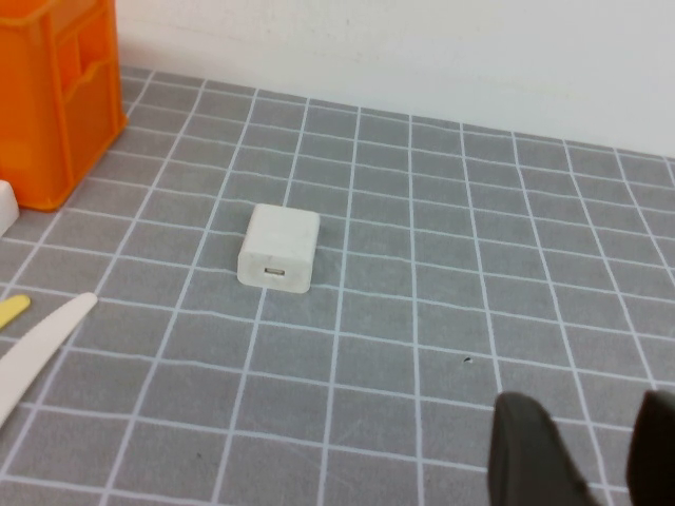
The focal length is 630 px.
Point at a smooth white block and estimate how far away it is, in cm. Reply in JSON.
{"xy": [277, 248], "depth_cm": 39.1}
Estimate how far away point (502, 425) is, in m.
0.104
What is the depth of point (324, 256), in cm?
43.2
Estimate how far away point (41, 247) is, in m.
0.406
